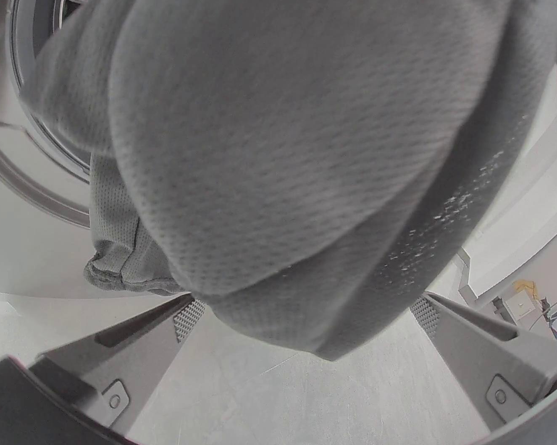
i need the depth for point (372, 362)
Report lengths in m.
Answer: 0.535
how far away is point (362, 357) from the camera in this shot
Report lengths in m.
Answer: 0.532
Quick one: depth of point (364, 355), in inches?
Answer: 21.3
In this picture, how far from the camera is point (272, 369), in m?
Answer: 0.407
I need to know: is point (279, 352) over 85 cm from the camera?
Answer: No
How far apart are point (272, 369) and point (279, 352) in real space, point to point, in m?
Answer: 0.041
